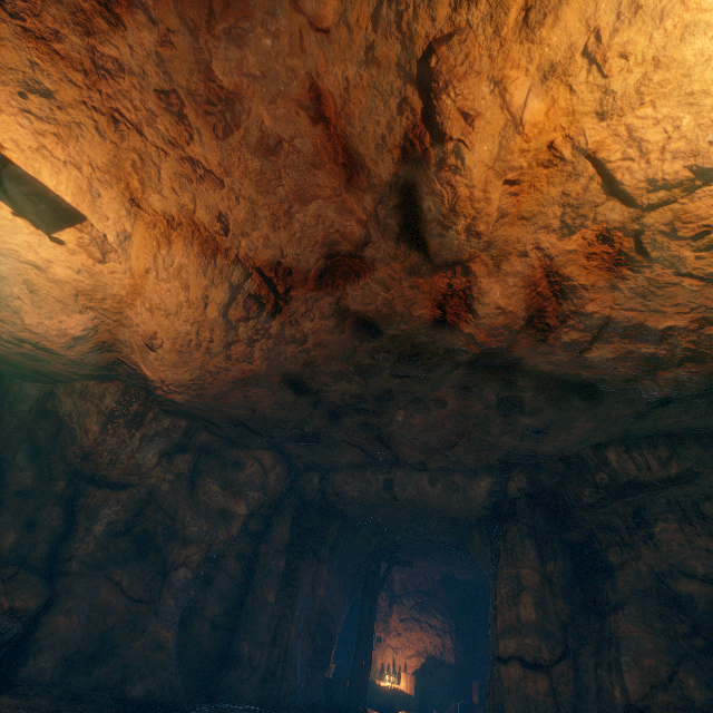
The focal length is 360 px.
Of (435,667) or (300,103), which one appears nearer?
(300,103)

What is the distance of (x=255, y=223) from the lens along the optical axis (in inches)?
177

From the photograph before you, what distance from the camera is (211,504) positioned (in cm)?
902

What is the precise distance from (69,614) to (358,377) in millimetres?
6665

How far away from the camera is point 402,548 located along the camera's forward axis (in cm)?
1286

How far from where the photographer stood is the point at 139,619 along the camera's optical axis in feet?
23.7

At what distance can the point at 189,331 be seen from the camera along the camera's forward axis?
18.8 feet

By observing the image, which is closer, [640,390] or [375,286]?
[375,286]

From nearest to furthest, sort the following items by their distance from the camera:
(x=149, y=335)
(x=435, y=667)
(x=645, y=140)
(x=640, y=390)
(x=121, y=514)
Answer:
(x=645, y=140) < (x=640, y=390) < (x=149, y=335) < (x=121, y=514) < (x=435, y=667)

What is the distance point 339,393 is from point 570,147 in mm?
5110

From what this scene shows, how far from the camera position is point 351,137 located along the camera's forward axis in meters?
3.61

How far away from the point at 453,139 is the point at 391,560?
1373cm

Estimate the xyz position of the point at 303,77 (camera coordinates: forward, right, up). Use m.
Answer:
(3.38, -0.50, 2.65)

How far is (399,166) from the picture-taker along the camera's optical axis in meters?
3.60

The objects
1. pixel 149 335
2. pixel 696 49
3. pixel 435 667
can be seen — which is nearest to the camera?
pixel 696 49

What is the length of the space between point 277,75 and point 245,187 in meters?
1.17

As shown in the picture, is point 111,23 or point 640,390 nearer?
point 111,23

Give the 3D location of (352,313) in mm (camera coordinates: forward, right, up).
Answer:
(5086, -56, 612)

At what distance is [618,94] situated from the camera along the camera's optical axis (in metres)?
2.77

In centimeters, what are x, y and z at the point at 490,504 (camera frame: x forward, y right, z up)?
(852, 321, -353)

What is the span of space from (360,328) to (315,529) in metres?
7.84

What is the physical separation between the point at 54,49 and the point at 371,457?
885 centimetres

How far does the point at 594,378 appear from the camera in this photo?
208 inches
